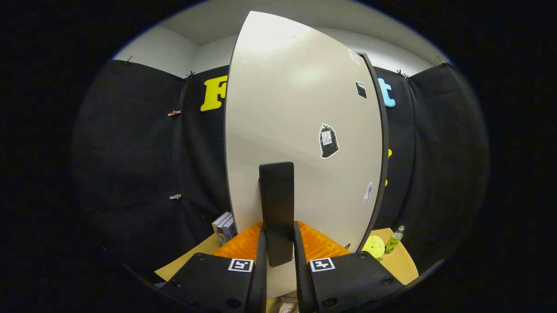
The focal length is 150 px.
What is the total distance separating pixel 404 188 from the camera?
2.157 feet

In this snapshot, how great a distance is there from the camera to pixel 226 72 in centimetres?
73.3

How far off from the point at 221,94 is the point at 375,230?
50.20 inches

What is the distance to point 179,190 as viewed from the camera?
2.602 ft

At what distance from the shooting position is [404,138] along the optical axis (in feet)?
2.08

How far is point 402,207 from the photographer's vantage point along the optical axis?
0.66m

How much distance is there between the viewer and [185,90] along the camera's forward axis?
30.55 inches

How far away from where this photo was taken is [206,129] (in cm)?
77.3

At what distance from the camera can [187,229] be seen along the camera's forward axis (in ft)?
2.51

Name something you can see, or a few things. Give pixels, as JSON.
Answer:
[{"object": "green bottle", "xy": [393, 241]}, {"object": "floor", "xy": [185, 261]}, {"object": "yellow plush toy", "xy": [373, 246]}]

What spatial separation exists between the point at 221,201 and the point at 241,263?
82.4cm

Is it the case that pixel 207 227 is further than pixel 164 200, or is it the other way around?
pixel 207 227

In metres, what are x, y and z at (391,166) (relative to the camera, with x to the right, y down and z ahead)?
(0.670, 0.057, 0.671)

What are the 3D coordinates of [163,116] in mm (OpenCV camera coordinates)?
(-738, -307, 676)

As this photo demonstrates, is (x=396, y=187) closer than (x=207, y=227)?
Yes

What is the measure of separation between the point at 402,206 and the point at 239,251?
3.617ft

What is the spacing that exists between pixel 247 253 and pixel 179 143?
95.6 centimetres
